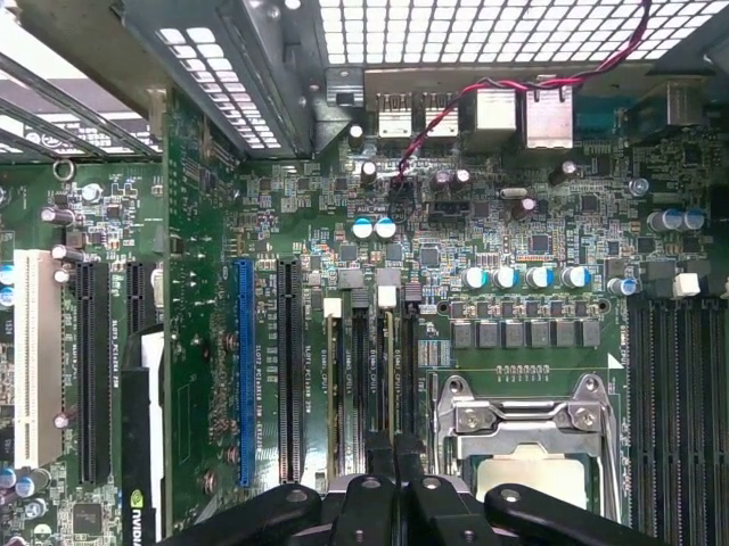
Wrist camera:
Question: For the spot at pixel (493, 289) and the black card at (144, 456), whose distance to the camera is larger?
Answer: spot at pixel (493, 289)

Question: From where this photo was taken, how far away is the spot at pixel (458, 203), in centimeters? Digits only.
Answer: 17.8

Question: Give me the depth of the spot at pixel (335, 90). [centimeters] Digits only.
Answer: 16.2

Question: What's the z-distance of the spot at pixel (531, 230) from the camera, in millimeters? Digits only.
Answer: 187

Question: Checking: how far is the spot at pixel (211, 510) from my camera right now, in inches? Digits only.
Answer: 5.7

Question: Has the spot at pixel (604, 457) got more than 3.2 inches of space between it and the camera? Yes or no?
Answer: Yes.

